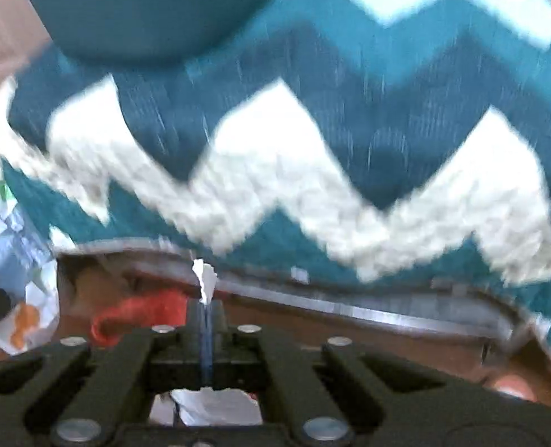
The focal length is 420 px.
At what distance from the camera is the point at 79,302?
0.650 meters

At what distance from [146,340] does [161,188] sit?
0.250m

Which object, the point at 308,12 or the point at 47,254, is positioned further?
the point at 308,12

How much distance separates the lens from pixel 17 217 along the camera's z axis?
22.7 centimetres

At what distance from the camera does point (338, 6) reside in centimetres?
35.1

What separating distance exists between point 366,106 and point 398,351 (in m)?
0.397

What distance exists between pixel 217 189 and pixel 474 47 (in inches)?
9.47

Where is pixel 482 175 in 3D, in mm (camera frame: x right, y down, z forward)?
(132, -29, 240)

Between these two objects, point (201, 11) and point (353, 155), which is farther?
point (201, 11)

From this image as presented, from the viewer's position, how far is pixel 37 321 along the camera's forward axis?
9.22 inches

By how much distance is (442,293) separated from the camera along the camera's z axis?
47.0 cm

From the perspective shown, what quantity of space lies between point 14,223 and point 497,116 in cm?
32.4

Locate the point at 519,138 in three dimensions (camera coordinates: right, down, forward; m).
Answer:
(0.162, -0.053, 0.235)

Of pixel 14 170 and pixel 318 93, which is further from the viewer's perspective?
pixel 14 170

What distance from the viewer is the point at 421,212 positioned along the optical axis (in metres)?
0.275

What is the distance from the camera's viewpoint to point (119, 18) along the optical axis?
28.0 cm

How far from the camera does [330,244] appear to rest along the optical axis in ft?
1.079

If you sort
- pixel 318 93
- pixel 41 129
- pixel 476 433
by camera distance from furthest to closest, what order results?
pixel 41 129 > pixel 318 93 > pixel 476 433

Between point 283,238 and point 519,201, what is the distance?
0.187 meters

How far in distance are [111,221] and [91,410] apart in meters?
0.399

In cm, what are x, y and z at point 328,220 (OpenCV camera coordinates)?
(3.9, -0.2, 30.7)

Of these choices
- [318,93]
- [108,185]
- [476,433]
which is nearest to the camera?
[476,433]

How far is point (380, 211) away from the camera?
0.284m
